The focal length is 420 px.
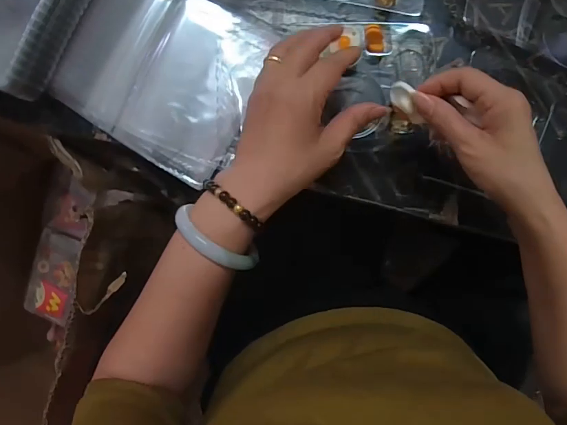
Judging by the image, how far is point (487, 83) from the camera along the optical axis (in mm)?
249

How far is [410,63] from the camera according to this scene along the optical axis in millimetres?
370

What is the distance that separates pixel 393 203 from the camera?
0.37 meters

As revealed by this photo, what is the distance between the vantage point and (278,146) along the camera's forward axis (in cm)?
28.4

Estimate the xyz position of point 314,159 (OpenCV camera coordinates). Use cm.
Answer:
(2.1, -3.7, 29.2)

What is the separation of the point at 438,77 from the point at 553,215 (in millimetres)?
127

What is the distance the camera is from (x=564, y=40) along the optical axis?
348 mm

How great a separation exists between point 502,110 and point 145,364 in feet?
1.03

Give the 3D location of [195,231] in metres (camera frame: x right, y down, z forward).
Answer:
(-0.063, 0.013, 0.298)

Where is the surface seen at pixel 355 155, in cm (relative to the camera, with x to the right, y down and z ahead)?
(6.4, -5.2, 37.6)

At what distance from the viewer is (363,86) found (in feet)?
1.23

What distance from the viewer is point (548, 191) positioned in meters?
0.25

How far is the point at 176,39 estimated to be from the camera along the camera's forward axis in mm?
392

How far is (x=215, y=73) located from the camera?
0.39 meters

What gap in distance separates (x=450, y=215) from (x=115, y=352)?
0.31 metres
